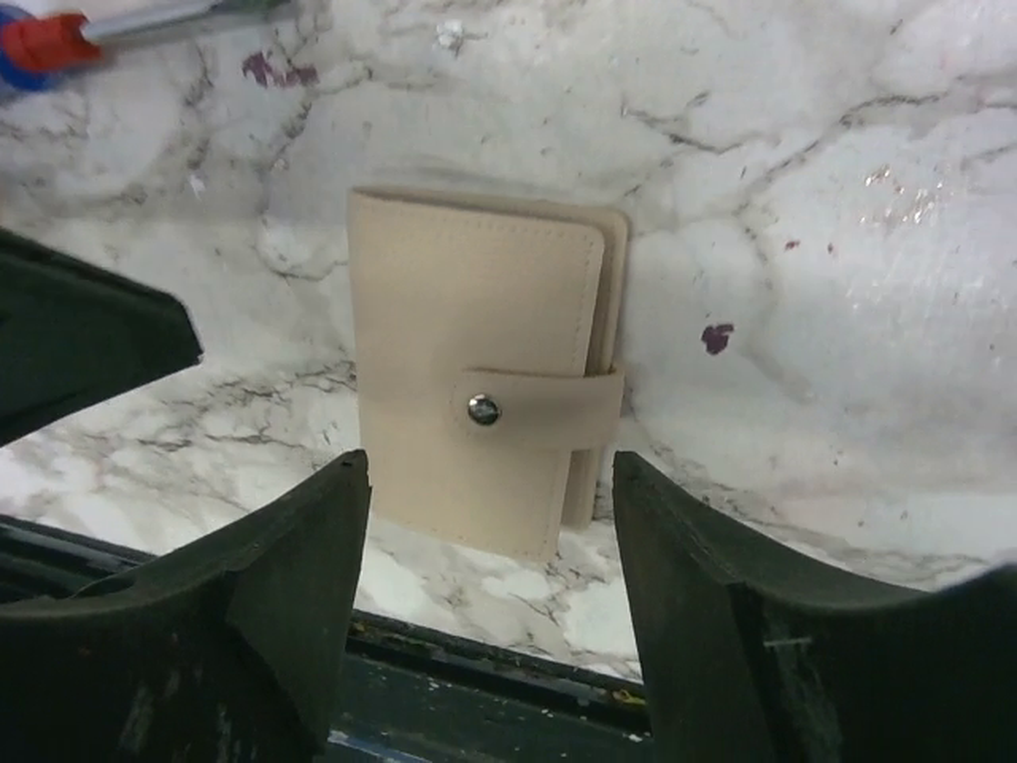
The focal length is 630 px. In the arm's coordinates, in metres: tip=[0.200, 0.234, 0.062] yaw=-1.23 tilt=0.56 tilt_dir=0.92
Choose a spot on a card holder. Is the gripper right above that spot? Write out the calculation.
Card holder: pixel (477, 382)
Going straight down, the gripper lands at: (527, 415)
Offset right in the picture ~ -0.015 m
Offset up in the picture ~ 0.009 m
Picture right, in the arm's axes = (cos(yaw), sin(yaw)) = (cos(-1.23), sin(-1.23)) = (0.334, -0.942)
Picture up, in the arm's axes = (-sin(yaw), cos(yaw)) = (0.942, 0.334)
Move = offset right * picture right + offset up * picture up = -0.015 * (0.334, -0.942) + 0.009 * (0.942, 0.334) = (0.003, 0.017) m
New position = tip + move = (0.200, 0.234) + (0.003, 0.017) = (0.203, 0.251) m
Distance to move = sqrt(0.003**2 + 0.017**2) = 0.017 m
Lined up (within 0.02 m)? 0.017 < 0.02, so yes
